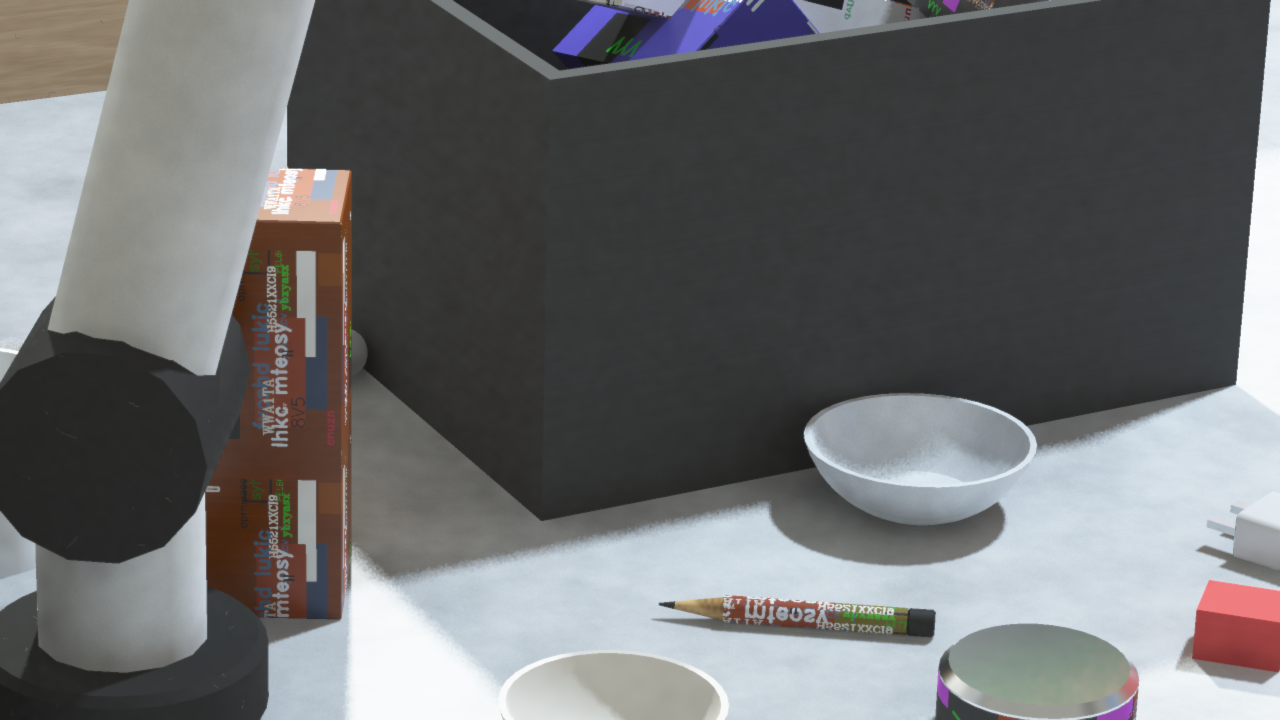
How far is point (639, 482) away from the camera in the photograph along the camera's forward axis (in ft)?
6.520

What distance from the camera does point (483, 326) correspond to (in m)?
1.992

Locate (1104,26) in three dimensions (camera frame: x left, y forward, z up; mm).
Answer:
(-225, 2021, 162)

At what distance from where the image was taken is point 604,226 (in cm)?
192.6

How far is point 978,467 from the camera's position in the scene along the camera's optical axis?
201.5cm

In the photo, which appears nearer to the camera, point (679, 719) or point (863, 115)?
point (679, 719)

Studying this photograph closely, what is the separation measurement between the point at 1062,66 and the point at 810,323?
0.176 meters

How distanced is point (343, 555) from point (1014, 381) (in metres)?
0.388

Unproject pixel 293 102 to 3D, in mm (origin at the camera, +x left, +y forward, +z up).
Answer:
(180, 2160, 133)

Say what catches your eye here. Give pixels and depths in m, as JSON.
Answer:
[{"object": "bowl", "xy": [919, 455], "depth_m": 2.028}, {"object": "box", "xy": [291, 409], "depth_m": 1.826}]

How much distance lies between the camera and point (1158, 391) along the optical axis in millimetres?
2121

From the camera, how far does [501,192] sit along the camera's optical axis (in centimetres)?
194.9

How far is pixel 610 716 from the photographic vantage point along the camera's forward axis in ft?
5.811

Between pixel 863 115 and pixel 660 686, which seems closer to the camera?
pixel 660 686

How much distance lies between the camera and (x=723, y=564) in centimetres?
193.0

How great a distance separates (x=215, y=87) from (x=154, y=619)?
0.783ft

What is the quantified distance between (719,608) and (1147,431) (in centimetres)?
31.8

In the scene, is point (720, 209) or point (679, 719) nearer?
point (679, 719)
